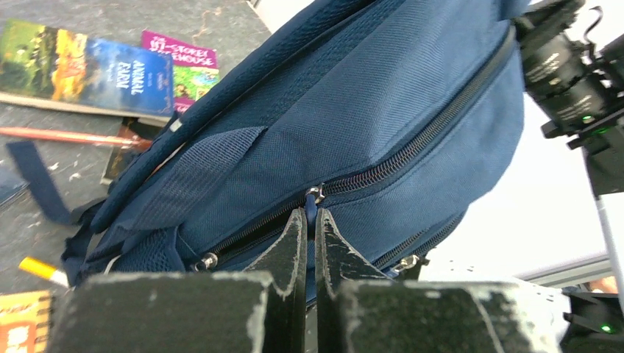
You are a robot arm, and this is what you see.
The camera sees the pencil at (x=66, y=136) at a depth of 408 mm.
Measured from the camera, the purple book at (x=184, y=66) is 567 mm away.
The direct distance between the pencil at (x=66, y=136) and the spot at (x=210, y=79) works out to 254 mm.
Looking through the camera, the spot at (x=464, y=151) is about 190 mm away.
